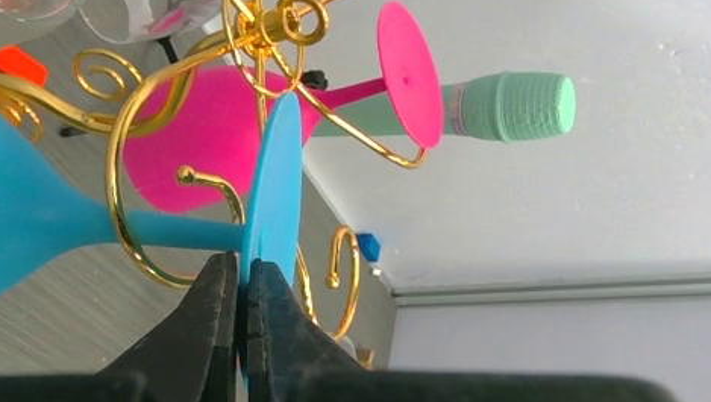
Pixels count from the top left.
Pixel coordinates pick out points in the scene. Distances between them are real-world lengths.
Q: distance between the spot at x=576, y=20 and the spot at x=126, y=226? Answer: approx. 0.666 meters
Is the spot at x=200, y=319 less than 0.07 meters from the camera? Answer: no
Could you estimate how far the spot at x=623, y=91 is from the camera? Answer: approx. 0.791 meters
